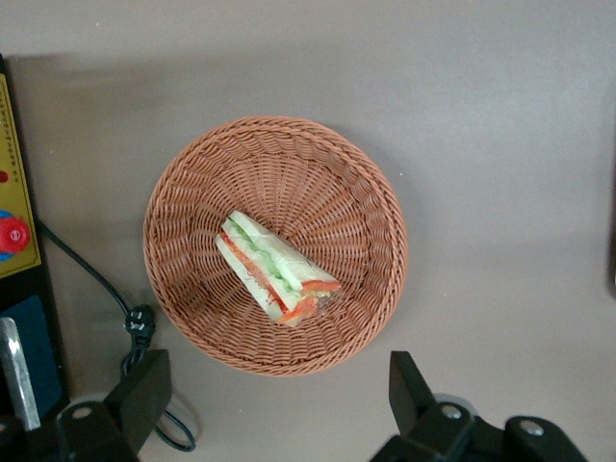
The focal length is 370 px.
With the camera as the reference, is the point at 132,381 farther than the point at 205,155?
No

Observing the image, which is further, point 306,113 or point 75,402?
point 75,402

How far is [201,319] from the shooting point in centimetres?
45.2

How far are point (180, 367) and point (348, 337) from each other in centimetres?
24.8

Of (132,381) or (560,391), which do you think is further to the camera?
(560,391)

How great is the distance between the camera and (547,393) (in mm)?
468

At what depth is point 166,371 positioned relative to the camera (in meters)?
0.142

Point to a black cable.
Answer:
[141, 321]

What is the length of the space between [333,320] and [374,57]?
1.000ft

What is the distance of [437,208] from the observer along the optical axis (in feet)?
1.419

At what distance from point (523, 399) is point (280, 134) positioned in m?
0.444

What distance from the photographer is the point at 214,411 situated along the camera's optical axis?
20.57 inches

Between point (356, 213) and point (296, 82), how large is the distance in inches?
6.37

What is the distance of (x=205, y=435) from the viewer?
53.3cm

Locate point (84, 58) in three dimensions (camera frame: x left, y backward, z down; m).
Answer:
(0.267, -0.437, -0.209)

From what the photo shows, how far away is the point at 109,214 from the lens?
47.4 cm

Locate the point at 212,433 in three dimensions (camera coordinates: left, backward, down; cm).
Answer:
(14.1, -53.1, 28.3)

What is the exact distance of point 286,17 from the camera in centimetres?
40.6
